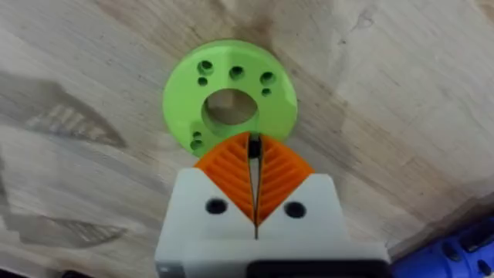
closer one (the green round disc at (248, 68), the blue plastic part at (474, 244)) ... The green round disc.
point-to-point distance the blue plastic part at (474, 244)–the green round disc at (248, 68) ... 27.3 cm.
